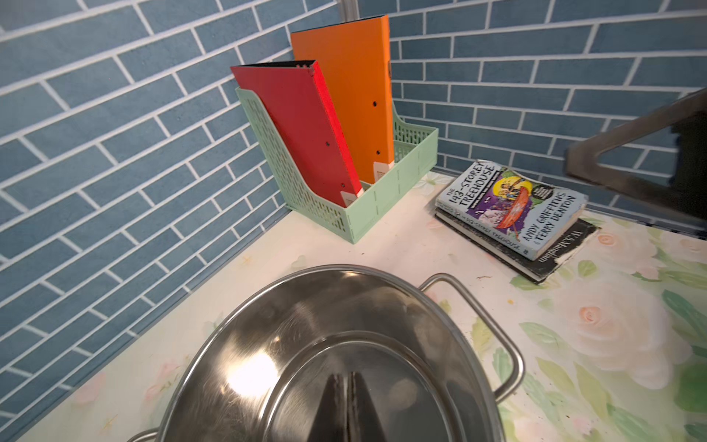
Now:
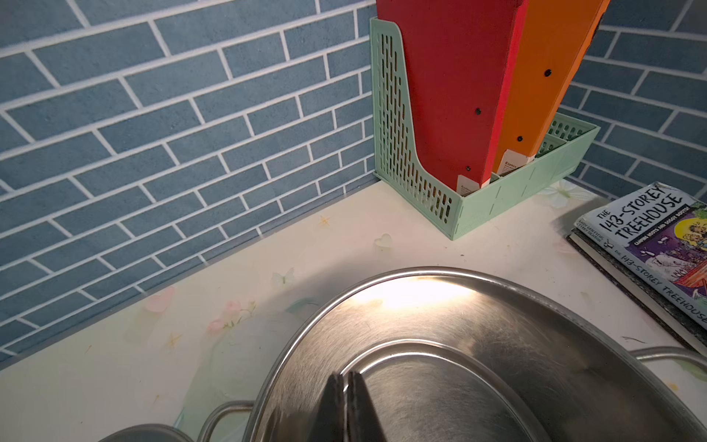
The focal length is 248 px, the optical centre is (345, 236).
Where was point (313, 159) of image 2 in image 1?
[221, 210]
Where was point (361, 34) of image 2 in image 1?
[232, 101]
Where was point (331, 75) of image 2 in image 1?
[215, 138]
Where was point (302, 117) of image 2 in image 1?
[198, 178]
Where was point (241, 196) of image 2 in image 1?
[157, 262]
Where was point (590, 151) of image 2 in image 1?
[441, 145]
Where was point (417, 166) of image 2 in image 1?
[309, 193]
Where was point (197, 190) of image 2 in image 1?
[108, 269]
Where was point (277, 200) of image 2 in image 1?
[197, 255]
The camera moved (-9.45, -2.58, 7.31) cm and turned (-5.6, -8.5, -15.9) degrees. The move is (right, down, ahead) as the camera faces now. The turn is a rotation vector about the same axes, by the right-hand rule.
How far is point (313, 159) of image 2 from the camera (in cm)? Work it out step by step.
Match in image 1: (221, 210)
Lens distortion: small
Without the rotation = (221, 210) rotated by (5.6, 8.5, 15.9) degrees = (276, 161)
Shift in x = 276 - 313 = -37 px
Pixels from centre = 276 - 345 = -69 px
Depth = (focal length * move right - pixels from centre * move ahead) / shift = (248 * (-9.45) - (-69) * 7.31) / (-37) = (-2343.6 - (-504.39)) / (-37) = -1839.21 / (-37) = 49.7 cm
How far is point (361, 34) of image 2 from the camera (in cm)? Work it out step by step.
Match in image 1: (232, 101)
Lens distortion: small, but non-square pixels can throw off triangulation
Depth by eye: about 40.9 cm
